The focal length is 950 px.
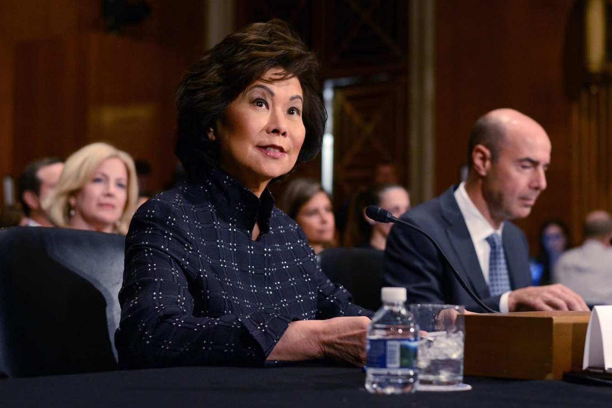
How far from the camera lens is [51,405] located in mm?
1032

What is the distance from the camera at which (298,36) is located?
2097mm

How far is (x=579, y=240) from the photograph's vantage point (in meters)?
6.84

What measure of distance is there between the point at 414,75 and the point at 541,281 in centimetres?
203

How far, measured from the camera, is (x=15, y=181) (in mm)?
8225

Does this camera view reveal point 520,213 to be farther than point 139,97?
No

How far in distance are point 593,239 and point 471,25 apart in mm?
2146

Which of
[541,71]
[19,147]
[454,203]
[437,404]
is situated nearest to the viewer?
[437,404]

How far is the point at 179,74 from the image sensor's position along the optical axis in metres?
8.85

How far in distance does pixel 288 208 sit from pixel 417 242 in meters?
2.32

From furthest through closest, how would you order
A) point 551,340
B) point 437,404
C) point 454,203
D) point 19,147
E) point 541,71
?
point 19,147 → point 541,71 → point 454,203 → point 551,340 → point 437,404

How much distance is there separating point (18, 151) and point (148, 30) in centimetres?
172

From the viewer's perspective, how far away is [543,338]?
1346mm

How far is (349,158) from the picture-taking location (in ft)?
26.3

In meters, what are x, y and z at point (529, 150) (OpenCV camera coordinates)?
(0.71, -0.17, 3.00)

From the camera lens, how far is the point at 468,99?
735cm

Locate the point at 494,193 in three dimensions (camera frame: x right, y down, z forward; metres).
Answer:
(0.58, -0.03, 2.95)

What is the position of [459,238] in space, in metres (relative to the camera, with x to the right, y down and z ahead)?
(0.45, 0.10, 2.79)

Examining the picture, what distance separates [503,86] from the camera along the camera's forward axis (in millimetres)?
7226

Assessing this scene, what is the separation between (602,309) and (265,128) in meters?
0.81

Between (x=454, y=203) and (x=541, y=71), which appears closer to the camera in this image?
(x=454, y=203)

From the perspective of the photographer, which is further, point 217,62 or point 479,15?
point 479,15

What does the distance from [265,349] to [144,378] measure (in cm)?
24
